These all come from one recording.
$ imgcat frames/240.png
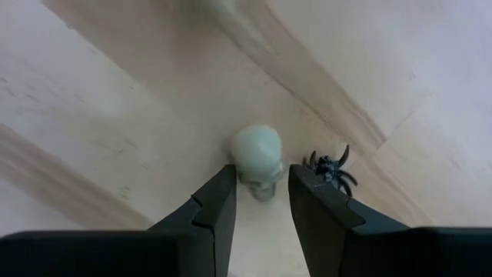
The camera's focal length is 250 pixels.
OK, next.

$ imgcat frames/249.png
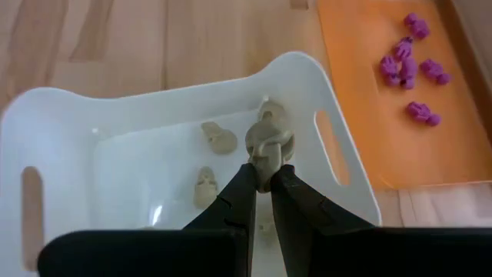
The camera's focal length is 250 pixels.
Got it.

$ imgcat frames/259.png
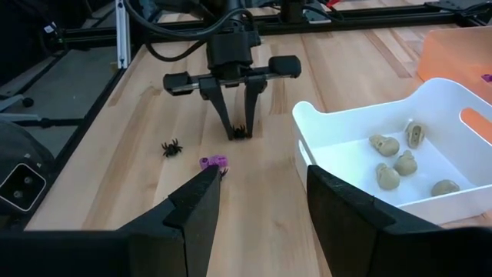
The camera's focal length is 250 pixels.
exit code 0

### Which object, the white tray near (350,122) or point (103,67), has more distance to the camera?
point (103,67)

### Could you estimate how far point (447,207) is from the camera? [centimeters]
20.5

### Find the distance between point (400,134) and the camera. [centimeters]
32.6

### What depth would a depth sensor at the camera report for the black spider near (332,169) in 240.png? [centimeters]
11.4

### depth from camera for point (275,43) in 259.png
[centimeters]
55.3

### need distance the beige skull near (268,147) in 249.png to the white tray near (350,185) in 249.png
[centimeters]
8.6

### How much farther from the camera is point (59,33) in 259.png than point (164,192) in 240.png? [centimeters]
50.4

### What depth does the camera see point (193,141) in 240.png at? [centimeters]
10.5

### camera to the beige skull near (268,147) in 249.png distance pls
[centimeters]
10.5

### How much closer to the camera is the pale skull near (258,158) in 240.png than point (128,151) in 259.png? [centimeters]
24.3

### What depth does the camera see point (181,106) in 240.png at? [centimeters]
10.1

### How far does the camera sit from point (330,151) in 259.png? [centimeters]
31.9

